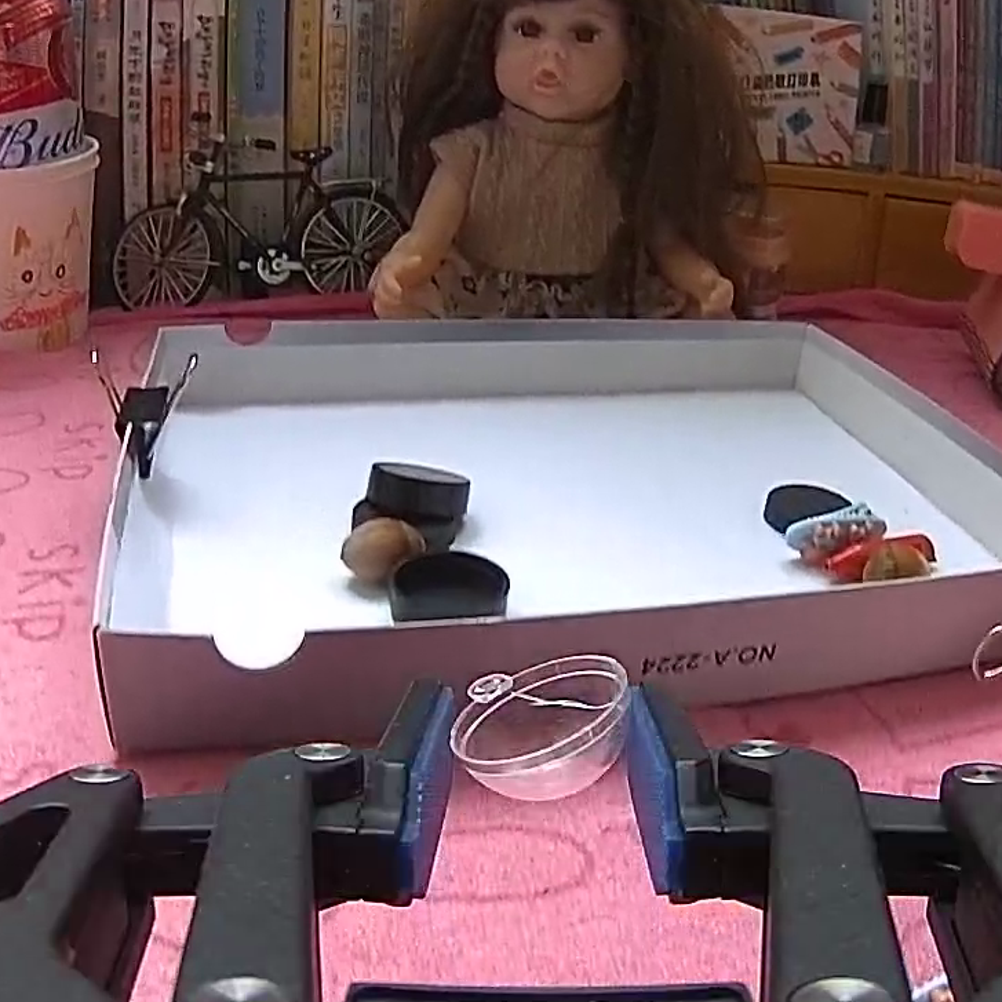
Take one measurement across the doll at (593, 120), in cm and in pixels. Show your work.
Real span ≈ 18.3 cm
Edge pixels: (401, 122), (751, 120)
Apparent span = √((751 − 401)² + (122 − 120)²) = 350 px
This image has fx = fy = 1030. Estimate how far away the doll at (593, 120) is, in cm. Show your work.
Depth = focal length × real span ÷ apparent span = 1030 × 18.3 ÷ 350 = 53.9 cm
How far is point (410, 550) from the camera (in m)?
0.302
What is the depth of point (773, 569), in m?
0.337
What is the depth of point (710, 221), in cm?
52.6
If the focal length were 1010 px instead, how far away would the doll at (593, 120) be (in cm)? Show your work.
Depth = focal length × real span ÷ apparent span = 1010 × 18.3 ÷ 350 = 52.8 cm
